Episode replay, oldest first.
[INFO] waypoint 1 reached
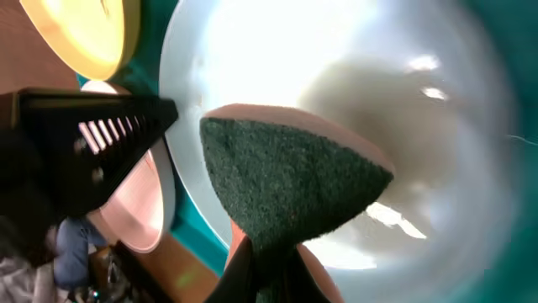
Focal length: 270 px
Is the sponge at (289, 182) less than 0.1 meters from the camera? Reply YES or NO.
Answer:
YES
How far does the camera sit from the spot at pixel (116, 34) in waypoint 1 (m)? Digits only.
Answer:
0.232
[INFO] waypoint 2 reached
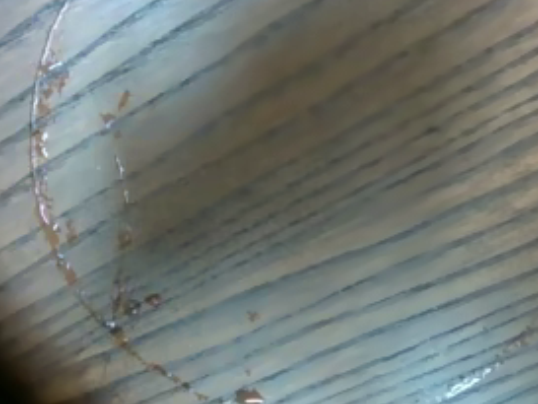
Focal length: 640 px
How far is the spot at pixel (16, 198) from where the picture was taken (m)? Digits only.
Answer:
0.172
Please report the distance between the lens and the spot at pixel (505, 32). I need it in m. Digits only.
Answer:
0.158
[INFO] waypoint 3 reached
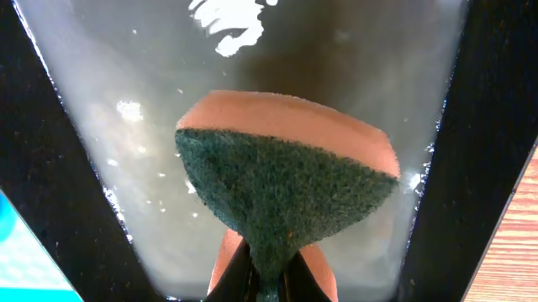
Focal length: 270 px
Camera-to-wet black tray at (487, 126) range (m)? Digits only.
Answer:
0.092
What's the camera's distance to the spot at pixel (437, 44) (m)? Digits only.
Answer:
0.101
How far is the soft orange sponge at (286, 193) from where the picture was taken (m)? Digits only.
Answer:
0.068
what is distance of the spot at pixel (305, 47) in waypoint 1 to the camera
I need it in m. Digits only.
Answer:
0.132
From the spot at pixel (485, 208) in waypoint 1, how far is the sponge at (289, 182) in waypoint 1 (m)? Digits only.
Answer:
0.087
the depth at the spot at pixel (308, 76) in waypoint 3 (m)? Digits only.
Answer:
0.111
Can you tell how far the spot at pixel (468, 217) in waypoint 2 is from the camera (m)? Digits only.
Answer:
0.172
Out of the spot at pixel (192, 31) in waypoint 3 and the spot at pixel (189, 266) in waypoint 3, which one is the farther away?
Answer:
spot at pixel (189, 266) in waypoint 3
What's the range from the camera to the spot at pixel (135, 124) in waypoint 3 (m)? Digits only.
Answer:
0.130
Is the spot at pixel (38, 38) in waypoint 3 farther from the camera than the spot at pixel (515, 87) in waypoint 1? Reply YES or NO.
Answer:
YES
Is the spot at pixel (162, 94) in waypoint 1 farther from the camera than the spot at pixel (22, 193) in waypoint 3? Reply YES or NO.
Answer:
YES
